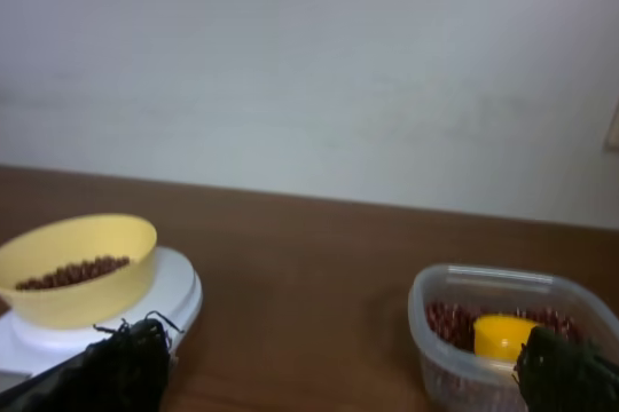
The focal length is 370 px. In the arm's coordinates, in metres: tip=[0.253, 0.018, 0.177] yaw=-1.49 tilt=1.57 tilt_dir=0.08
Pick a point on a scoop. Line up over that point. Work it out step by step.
Scoop: pixel (503, 335)
Going straight down, the gripper lands: below the picture
Offset right in the picture: about 0.124 m
Offset up in the picture: about 0.145 m
Picture right, in the arm's axes = (cos(yaw), sin(yaw)) = (cos(-1.49), sin(-1.49)) = (0.081, -0.997)
Picture up, in the arm's axes = (-sin(yaw), cos(yaw)) = (0.997, 0.081)
Move = offset right * picture right + offset up * picture up = 0.124 * (0.081, -0.997) + 0.145 * (0.997, 0.081) = (0.155, -0.112) m
Target = tip + move = (0.253, 0.018) + (0.155, -0.112) = (0.408, -0.094) m
Distance to move = sqrt(0.155^2 + (-0.112)^2) = 0.191 m
Lined up to begin with (within 0.02 m)? 0.191 >= 0.02, so no
